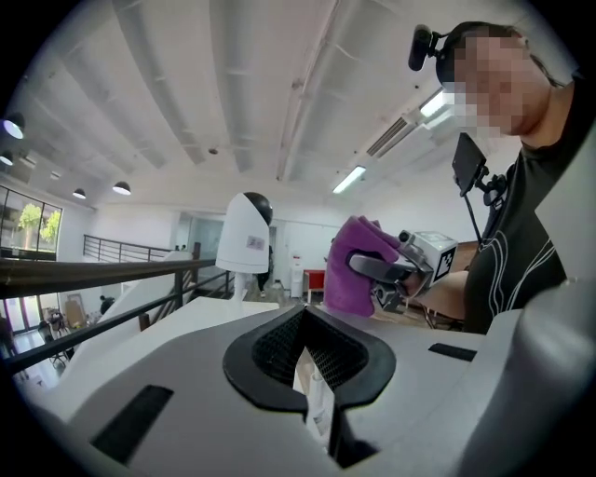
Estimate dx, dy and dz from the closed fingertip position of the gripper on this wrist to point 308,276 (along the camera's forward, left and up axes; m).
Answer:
(3.286, -0.130, -0.902)

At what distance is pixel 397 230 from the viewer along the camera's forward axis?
10.588 ft

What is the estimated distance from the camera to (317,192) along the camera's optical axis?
4.666 metres

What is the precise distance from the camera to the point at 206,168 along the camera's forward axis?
3806 mm

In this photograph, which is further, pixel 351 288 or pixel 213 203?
pixel 213 203

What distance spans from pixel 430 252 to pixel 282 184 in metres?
4.681

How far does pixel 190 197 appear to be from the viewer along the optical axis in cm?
368.9

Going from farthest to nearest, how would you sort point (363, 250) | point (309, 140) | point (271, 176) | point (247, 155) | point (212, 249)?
point (212, 249), point (271, 176), point (247, 155), point (309, 140), point (363, 250)

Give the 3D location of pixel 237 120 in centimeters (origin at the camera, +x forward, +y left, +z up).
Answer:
(232.3, 139.9, 247.7)

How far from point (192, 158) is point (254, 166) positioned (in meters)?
1.969

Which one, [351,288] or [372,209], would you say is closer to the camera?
[351,288]

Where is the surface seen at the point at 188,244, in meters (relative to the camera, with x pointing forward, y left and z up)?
(4.729, 4.563, -0.284)

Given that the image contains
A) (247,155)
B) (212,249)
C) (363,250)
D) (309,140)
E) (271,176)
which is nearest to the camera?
(363,250)

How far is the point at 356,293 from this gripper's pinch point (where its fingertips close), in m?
0.106

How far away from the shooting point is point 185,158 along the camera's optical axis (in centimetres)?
336.0

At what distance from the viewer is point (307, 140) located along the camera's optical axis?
8.882 feet

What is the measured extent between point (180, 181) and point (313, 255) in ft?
16.566

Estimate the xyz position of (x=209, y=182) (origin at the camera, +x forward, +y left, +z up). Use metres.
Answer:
(3.865, 2.970, 1.769)

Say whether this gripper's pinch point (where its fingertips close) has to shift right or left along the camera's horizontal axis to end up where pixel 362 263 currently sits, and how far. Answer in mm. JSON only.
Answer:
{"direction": "right", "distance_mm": 67}

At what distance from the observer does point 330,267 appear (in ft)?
0.624

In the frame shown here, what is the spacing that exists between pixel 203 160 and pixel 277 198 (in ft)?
9.331

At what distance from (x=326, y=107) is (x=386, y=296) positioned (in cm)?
288.3

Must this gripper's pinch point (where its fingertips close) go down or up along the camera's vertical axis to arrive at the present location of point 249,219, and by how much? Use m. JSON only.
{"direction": "up", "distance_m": 0.077}

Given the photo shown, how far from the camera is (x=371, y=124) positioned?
203.4cm

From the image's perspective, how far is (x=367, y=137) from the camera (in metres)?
2.351

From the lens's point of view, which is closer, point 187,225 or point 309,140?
point 309,140

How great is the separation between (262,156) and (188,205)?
2749 mm
